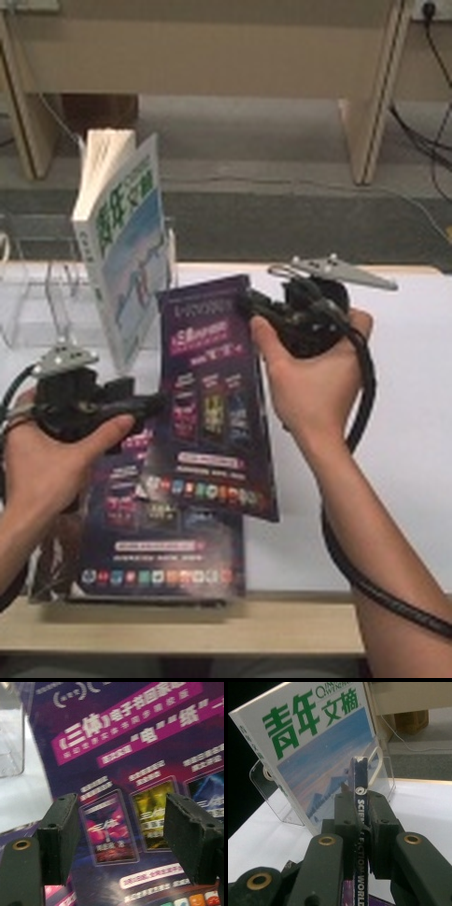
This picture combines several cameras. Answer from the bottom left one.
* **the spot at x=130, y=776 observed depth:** 17.2cm
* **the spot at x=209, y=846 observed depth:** 7.3cm
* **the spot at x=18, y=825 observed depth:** 22.8cm
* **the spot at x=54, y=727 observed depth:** 17.8cm
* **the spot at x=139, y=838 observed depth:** 17.7cm
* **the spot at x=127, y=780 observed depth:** 17.3cm
